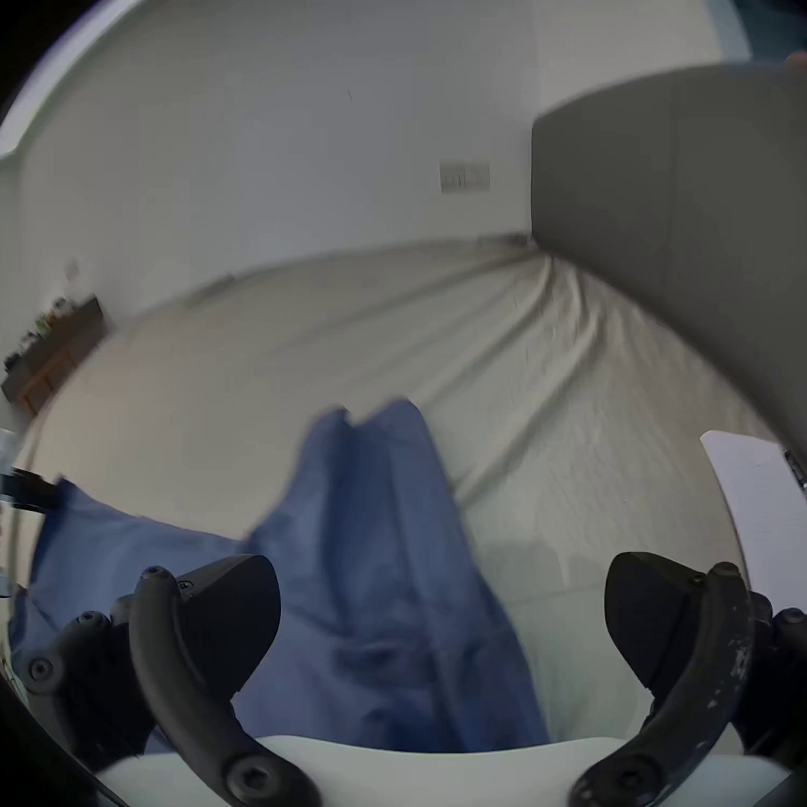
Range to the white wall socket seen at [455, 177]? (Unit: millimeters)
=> around 877 millimetres
